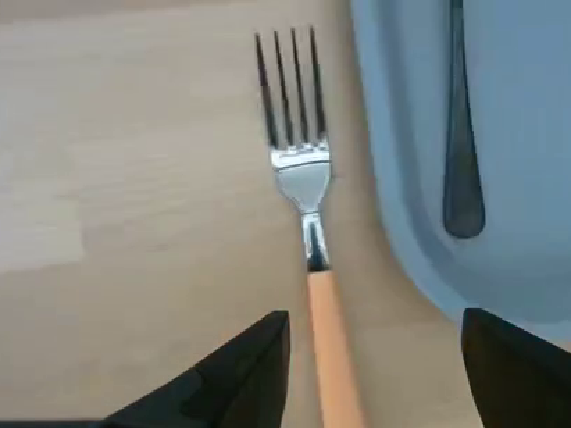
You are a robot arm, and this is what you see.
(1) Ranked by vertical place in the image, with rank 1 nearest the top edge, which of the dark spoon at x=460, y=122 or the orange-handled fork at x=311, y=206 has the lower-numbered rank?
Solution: the dark spoon
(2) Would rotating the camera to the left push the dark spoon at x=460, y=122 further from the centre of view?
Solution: yes
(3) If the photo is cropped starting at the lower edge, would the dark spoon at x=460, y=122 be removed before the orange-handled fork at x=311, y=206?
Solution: no
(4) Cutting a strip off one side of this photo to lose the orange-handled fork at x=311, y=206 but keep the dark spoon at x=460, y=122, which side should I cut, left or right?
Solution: left
